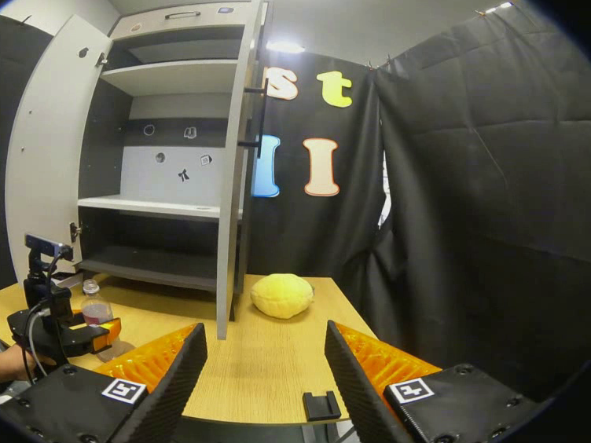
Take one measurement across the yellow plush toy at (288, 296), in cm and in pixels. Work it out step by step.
Actual size ~ 18.8 cm
Opposite edges: (251, 296), (313, 296)
Apparent size = 313 - 251 = 62 px
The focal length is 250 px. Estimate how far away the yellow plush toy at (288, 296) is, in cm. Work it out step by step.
Distance from the camera = focal length * actual size / apparent size = 250 * 18.8 / 62 = 75.8 cm
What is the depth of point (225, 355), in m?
0.503
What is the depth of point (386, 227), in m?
1.092
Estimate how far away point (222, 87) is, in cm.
68.1
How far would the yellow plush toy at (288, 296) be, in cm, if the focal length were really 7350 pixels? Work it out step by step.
Distance from the camera = focal length * actual size / apparent size = 7350 * 18.8 / 62 = 2228.7 cm
